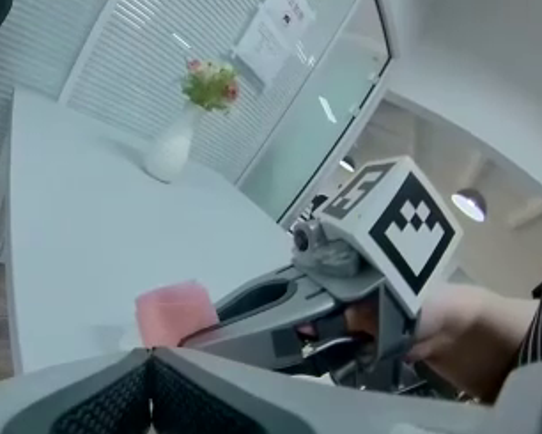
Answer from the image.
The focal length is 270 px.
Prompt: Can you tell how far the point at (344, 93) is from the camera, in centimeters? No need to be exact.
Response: 210

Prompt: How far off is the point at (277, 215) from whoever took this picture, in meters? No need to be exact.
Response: 2.42

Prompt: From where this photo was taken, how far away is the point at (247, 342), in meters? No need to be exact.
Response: 0.16

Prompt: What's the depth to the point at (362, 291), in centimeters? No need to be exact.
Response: 15

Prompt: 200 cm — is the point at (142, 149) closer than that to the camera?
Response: Yes.

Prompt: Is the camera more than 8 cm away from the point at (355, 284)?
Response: Yes.

